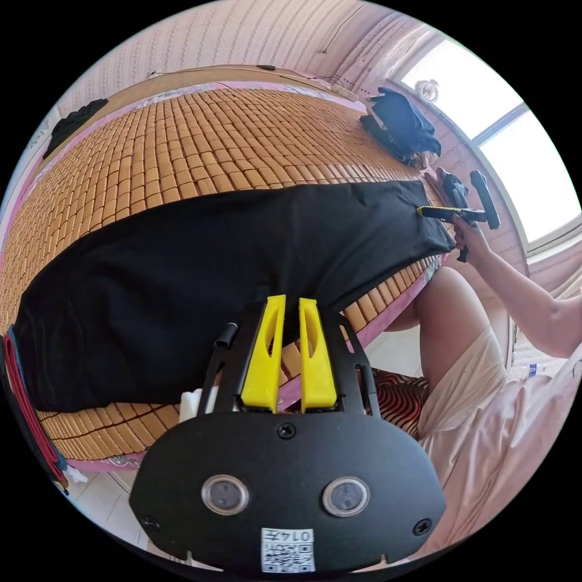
How far is point <153, 207> from me, looking through this camera?
(A) 17.9 cm
(B) 8.8 cm
(A)
Find out if point <431, 293> is farther than 90 cm from the camera
(A) Yes
(B) No
(B)
Is point <344, 238> less than 20 cm away from where the picture was taken?
(A) Yes
(B) No
(B)
distance from camera to point <215, 185>?
(A) 15.4 cm
(B) 21.8 cm
(B)
At what distance from the camera does point <147, 235> appear?
(A) 3.7 cm
(B) 15.9 cm
(C) 9.8 cm
(D) 6.0 cm
(B)
From where this photo was taken, how far away is point <196, 335>?
(A) 26.5 cm
(B) 16.2 cm
(C) 43.5 cm
(B)
What is the direct line distance between point <153, 207> and point <147, 235>?
(A) 22.2 cm
(B) 6.4 cm
(C) 11.9 cm
(B)
How far is point <215, 185> located from point <431, 293>?
(A) 57.7 cm
(B) 27.0 cm
(A)
